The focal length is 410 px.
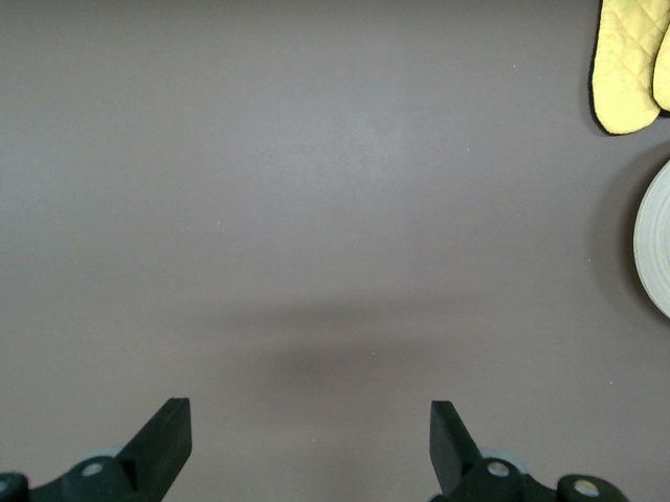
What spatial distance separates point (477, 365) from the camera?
1.973 ft

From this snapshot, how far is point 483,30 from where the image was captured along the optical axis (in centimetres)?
55.0

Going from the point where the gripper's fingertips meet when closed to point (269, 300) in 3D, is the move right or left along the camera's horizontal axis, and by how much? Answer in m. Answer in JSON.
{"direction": "left", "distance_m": 0.089}

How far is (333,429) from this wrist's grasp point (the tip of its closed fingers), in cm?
49.0

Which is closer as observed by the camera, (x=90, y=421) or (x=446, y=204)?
(x=446, y=204)

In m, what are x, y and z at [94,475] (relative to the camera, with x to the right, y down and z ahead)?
(-0.061, 0.055, 0.101)

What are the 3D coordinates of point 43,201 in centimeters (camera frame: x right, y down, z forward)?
(-42.4, -7.8, 57.8)

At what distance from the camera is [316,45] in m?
0.553

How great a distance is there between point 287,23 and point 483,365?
561 mm

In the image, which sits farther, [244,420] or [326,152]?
[244,420]

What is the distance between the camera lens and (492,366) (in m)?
0.602

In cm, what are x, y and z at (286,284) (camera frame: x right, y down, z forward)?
(-7.5, 4.3, 58.6)

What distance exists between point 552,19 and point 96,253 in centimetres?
71.9

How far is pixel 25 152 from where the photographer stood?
0.570 metres

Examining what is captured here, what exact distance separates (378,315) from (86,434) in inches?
19.00

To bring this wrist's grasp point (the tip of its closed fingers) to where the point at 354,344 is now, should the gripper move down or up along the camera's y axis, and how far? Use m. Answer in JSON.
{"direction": "down", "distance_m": 0.069}

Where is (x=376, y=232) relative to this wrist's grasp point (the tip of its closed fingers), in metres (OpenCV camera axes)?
(0.064, -0.095, 0.414)

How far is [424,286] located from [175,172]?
39.1 centimetres

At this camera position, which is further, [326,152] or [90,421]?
[90,421]

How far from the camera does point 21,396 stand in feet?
1.999

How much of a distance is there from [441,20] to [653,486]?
30.00 inches

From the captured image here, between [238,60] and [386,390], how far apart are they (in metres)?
0.519

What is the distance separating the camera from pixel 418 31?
55.1 centimetres

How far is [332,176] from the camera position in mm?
571

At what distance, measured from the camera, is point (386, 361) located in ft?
1.967
